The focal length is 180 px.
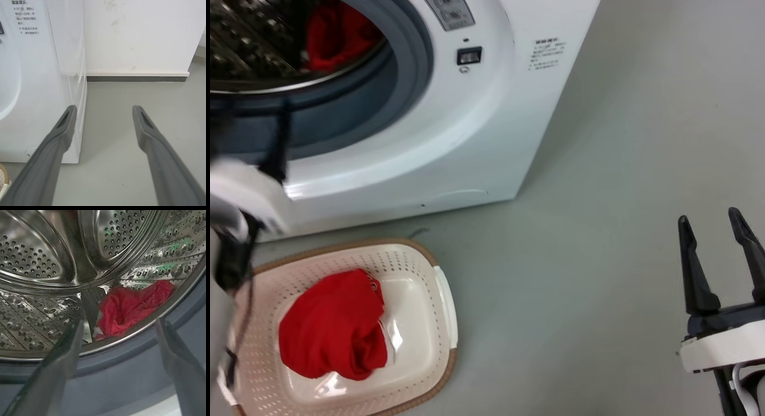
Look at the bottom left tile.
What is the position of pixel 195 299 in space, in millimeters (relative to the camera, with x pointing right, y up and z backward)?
(114, 17, -219)

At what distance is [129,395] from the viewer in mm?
198

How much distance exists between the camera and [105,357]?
0.798 ft

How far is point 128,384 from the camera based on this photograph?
0.680 feet

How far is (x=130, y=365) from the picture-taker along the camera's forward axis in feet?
0.745

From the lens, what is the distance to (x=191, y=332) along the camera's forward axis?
8.15 inches

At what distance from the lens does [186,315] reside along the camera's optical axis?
0.731 ft

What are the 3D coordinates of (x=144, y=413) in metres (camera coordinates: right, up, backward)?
(0.055, -0.131, -0.237)

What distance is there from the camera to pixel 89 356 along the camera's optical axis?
252mm

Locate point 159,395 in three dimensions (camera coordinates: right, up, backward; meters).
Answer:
(0.061, -0.089, -0.192)

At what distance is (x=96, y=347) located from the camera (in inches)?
9.77

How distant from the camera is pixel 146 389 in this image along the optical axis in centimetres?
19.6
